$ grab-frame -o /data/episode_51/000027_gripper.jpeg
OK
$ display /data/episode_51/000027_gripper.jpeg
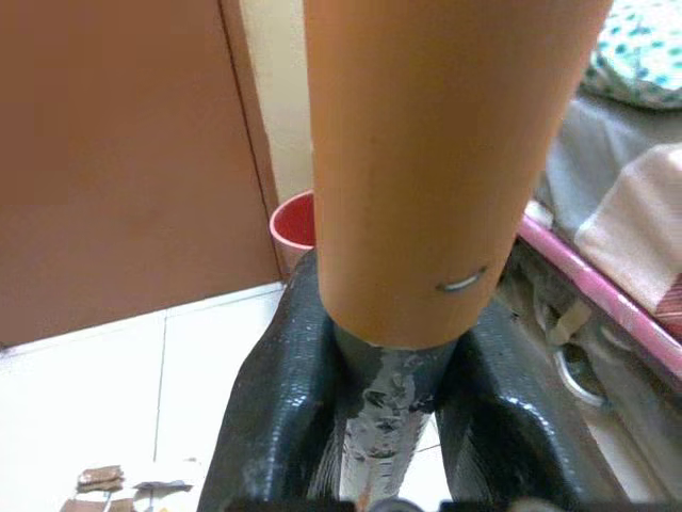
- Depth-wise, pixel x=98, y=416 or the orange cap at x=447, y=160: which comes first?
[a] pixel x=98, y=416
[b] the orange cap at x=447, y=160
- b
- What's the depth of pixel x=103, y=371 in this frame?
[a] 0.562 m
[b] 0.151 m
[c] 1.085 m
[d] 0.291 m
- c
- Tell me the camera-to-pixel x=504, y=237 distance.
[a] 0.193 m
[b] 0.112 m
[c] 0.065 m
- c
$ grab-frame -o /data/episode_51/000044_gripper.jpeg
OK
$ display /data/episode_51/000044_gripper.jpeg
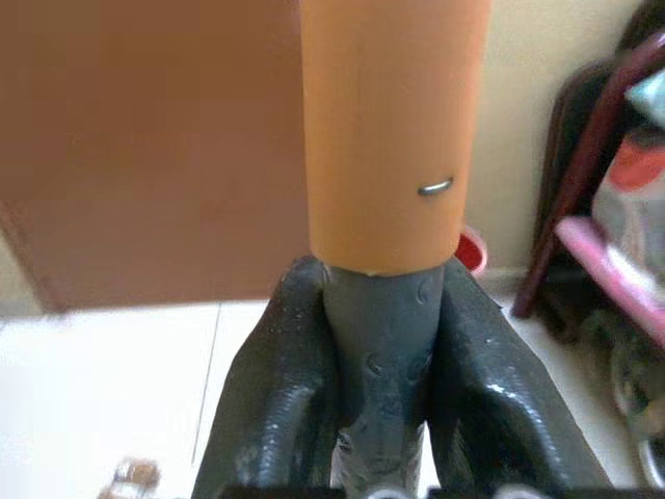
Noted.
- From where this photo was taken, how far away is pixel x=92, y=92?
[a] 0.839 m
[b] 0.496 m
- a
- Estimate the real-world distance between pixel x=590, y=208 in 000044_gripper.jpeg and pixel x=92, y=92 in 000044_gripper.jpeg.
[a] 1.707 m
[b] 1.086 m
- b
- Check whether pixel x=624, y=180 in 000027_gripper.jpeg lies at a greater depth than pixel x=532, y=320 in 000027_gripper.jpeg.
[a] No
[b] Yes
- a
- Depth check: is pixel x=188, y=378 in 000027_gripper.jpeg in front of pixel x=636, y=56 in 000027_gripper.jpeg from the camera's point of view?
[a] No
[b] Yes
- a
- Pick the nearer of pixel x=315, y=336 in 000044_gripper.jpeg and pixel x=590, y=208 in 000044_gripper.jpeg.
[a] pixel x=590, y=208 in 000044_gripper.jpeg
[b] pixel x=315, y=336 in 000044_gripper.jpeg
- b
